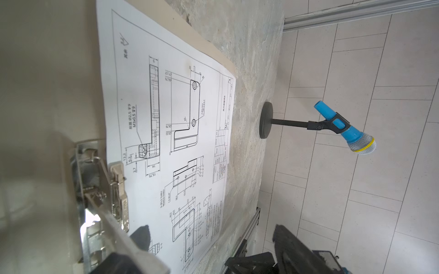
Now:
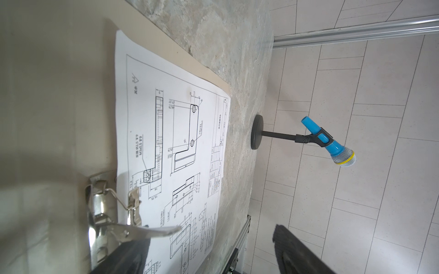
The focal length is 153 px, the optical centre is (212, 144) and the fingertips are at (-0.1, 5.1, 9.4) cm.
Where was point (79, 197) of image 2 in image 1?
[64, 163]
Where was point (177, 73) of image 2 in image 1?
[174, 43]
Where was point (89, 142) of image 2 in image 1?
[73, 105]
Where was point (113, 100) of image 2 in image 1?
[98, 59]
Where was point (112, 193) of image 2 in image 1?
[101, 162]
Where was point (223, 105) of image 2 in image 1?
[227, 85]
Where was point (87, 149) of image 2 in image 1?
[72, 113]
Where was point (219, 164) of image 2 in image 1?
[224, 149]
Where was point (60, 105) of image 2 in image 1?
[38, 61]
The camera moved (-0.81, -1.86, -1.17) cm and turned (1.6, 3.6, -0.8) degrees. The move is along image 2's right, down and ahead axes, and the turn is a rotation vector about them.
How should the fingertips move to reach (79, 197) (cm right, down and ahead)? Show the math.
Match in image 1: (64, 163)
Lens distortion: small
With the camera's turn undone = (64, 163) rotated by (-1.6, -3.6, 0.8) degrees = (43, 166)
Shift in x = 43 - 79 = -36 px
Pixels from centre = 43 - 212 = -169 px
Depth = (focal length * move right - pixels from centre * move ahead) / shift = (153 * (-0.81) - (-169) * (-1.17)) / (-36) = (-123.93 - 197.73) / (-36) = -321.66 / (-36) = 8.9 cm
Right of the camera: about -7.8 cm
Down from the camera: about 2.9 cm
Offset = (right, down, depth) - fingertips = (-7.8, 2.9, 8.9) - (-0.1, 5.1, 9.4) = (-7.7, -2.2, -0.5) cm
Between the fingers? no
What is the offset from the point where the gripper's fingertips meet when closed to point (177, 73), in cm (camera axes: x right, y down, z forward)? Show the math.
Match in image 1: (174, 43)
Lens distortion: small
With the camera's turn undone = (174, 43) rotated by (-1.6, -3.6, 0.8) degrees = (166, 47)
Shift in y = 47 - 73 = -26 px
Pixels from centre = 47 - 144 = -97 px
Depth = (focal length * move down - pixels from centre * move ahead) / shift = (153 * (-1.86) - (-97) * (-1.17)) / (-26) = (-284.58 - 113.49) / (-26) = -398.07 / (-26) = 15.3 cm
Right of the camera: about -3.5 cm
Down from the camera: about -6.7 cm
Offset = (right, down, depth) - fingertips = (-3.5, -6.7, 15.3) - (-0.1, 5.1, 9.4) = (-3.4, -11.8, 5.9) cm
Between the fingers? no
